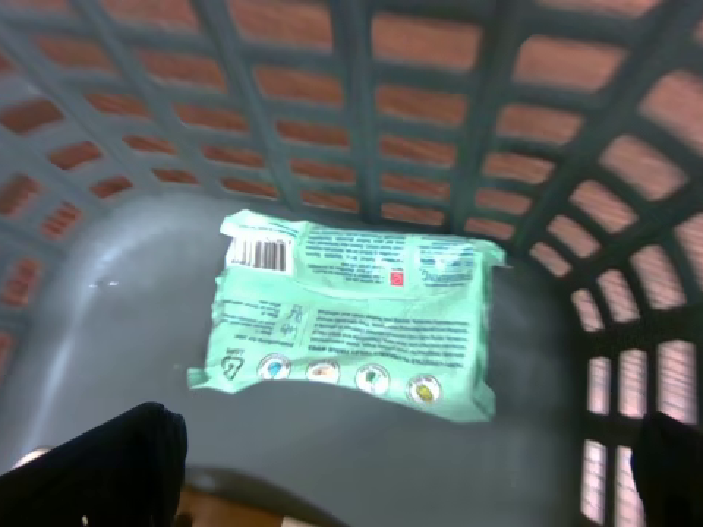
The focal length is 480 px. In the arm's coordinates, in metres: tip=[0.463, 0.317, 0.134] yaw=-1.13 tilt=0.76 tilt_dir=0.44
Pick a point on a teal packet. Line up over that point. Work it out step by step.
Teal packet: pixel (352, 306)
Going straight down, the gripper lands at: (402, 422)
Error right in the picture ≈ -0.020 m
Error up in the picture ≈ 0.045 m
Picture right, in the arm's axes = (cos(yaw), sin(yaw)) = (cos(-1.13), sin(-1.13)) = (0.427, -0.904)
Picture up, in the arm's axes = (-sin(yaw), cos(yaw)) = (0.904, 0.427)
Move = error right × picture right + error up × picture up = -0.020 × (0.427, -0.904) + 0.045 × (0.904, 0.427) = (0.032, 0.037) m
New position = tip + move = (0.463, 0.317) + (0.032, 0.037) = (0.495, 0.354) m
Distance to move = √(0.032² + 0.037²) = 0.049 m
Already lined up (within 0.02 m)? 0.049 ≥ 0.02, so no
